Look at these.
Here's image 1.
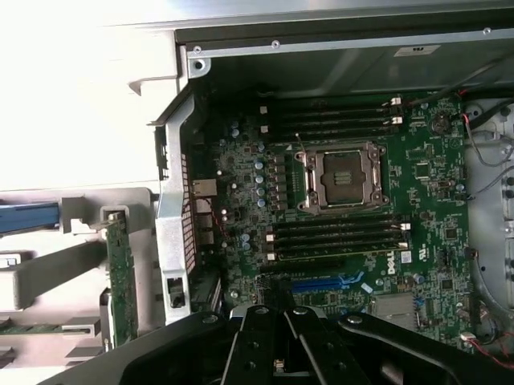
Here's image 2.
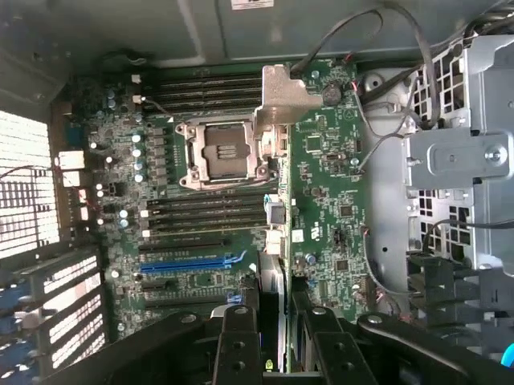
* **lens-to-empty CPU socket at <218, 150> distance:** 330 millimeters
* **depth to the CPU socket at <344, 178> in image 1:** 348 millimeters
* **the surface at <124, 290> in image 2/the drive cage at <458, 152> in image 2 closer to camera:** the drive cage at <458, 152> in image 2
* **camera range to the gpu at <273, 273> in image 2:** 149 millimeters
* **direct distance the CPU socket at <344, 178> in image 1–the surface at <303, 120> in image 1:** 78 millimeters
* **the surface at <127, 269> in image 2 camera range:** 338 millimeters
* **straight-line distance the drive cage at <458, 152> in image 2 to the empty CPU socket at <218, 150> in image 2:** 218 millimeters
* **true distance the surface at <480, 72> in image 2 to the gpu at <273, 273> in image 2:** 251 millimeters
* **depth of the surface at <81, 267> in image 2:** 297 millimeters
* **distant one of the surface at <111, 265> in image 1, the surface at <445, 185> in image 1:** the surface at <445, 185> in image 1
